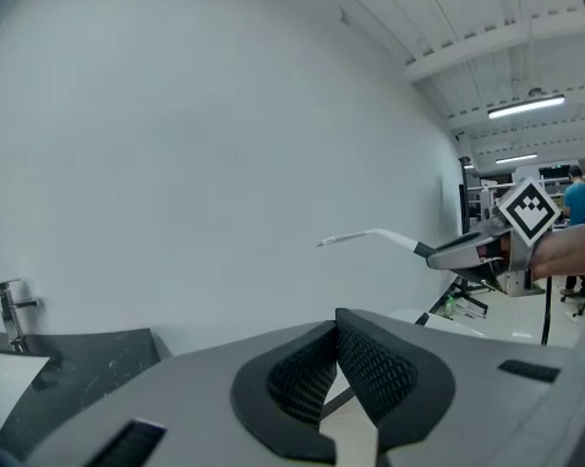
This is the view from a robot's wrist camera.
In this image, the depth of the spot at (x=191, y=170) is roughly 54 cm.
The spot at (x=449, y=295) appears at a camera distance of 129 cm.
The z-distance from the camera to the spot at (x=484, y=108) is 166 cm.
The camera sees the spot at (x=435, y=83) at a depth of 163 cm.
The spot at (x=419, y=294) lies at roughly 126 cm from the camera.
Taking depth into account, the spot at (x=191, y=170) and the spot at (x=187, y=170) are 1 cm apart.
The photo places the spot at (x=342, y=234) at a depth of 85 cm.
